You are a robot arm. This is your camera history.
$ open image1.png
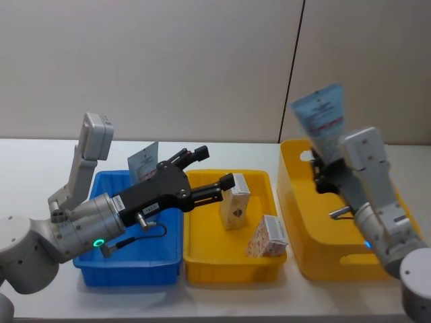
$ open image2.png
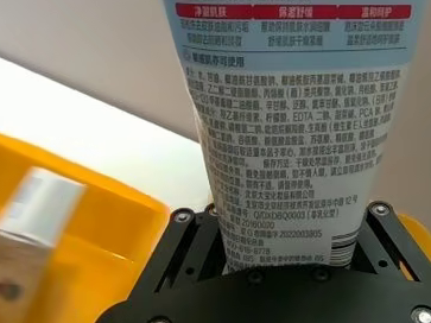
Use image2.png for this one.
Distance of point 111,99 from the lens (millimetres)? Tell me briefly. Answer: Approximately 561 millimetres.
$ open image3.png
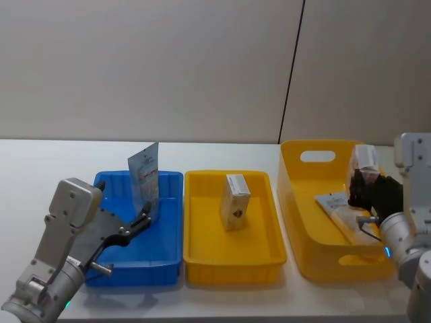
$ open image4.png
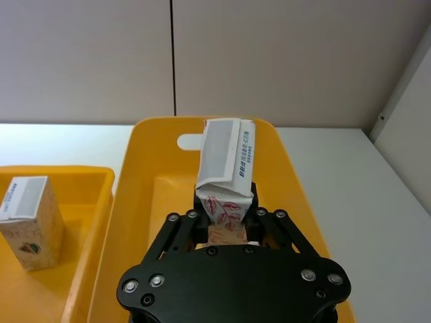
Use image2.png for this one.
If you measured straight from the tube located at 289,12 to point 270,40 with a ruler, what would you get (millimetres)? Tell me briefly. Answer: Roughly 7 millimetres in a straight line.
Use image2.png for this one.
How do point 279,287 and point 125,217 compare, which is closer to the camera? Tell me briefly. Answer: Going with point 279,287.
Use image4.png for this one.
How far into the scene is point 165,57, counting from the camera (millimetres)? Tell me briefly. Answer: Approximately 422 millimetres.
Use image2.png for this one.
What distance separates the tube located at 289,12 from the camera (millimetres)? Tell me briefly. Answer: Estimated at 82 millimetres.
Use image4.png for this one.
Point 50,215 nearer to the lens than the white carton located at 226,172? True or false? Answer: false
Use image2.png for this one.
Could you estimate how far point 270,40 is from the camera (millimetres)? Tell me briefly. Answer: Point 270,40 sits about 86 millimetres away.
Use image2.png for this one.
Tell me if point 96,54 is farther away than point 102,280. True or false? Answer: true
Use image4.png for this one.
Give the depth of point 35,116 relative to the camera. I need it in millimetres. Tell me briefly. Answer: Approximately 485 millimetres.
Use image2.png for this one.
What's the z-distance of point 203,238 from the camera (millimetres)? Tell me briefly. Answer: Roughly 146 millimetres from the viewpoint.
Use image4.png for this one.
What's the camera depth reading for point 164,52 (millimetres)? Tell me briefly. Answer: Around 417 millimetres.
